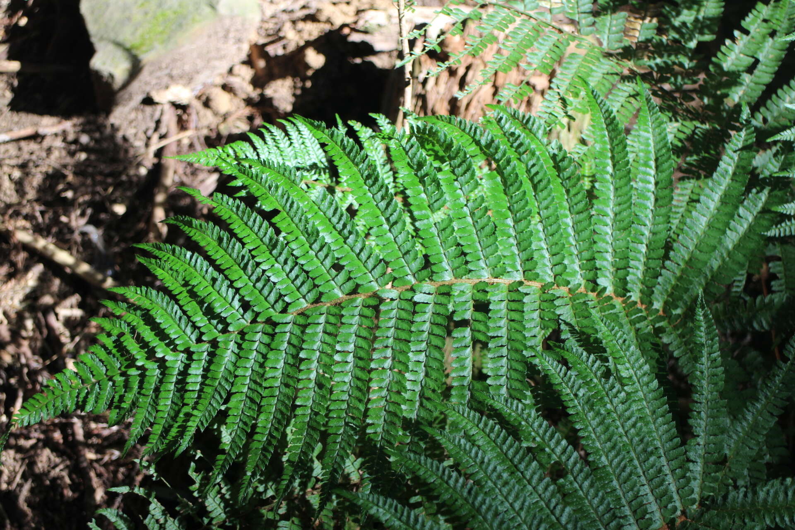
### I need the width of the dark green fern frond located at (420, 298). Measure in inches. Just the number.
12.2

